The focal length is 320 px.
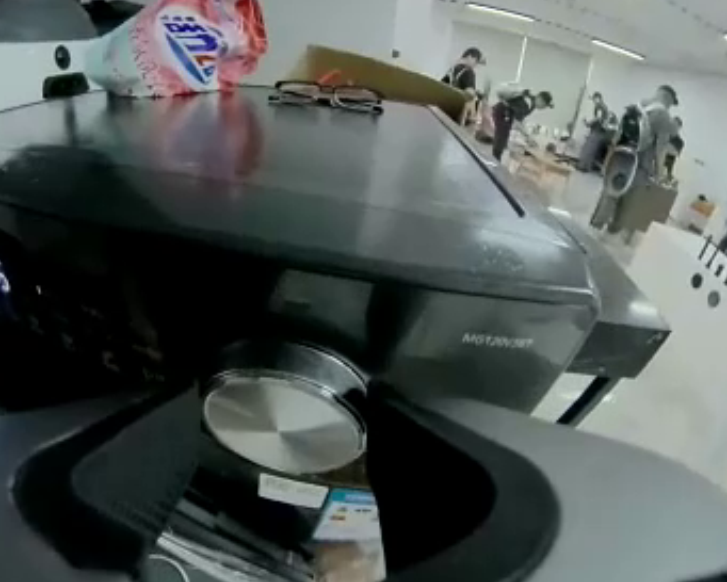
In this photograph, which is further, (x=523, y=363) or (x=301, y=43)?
(x=301, y=43)

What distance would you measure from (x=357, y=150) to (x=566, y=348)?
135 millimetres

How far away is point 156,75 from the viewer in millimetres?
311

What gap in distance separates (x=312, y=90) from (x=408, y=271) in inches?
16.17

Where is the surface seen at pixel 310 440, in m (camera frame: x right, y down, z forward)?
(-0.017, 0.053, 0.113)

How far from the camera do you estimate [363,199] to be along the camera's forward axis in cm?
12.6

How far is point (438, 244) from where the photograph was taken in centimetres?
11.6

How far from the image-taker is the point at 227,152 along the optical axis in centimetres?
13.5

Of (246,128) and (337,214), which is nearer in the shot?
(337,214)

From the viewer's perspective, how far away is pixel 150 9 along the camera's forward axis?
27.3 centimetres

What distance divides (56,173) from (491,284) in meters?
0.18

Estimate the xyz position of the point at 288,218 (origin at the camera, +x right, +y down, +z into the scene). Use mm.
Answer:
(-25, -25, 108)

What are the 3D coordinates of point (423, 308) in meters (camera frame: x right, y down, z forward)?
(0.019, 0.006, 0.109)

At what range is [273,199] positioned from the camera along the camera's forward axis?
11.4cm

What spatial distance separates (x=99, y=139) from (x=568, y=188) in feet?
16.71

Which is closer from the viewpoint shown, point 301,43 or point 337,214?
point 337,214

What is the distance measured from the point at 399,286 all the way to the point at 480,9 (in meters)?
6.82

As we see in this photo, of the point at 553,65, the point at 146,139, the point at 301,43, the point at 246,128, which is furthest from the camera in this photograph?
the point at 553,65

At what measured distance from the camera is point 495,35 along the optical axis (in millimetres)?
4751

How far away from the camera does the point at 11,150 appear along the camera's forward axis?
99 mm

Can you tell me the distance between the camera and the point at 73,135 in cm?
12.7

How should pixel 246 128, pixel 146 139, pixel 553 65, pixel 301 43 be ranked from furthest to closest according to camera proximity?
pixel 553 65 > pixel 301 43 > pixel 246 128 > pixel 146 139

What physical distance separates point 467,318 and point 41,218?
0.544ft
